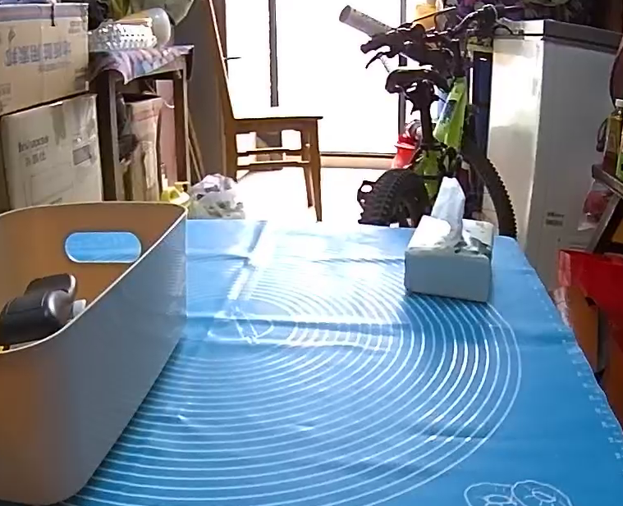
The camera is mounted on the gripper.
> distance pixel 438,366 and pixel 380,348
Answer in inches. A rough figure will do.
About 2 in.
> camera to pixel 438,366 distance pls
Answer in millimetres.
That's 505 mm.
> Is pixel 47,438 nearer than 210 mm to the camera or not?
No.
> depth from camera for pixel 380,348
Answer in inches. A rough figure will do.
21 in, roughly.
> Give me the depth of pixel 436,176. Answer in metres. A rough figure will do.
Pixel 436,176 sits about 1.26 m away.
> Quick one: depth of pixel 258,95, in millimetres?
3447 mm.
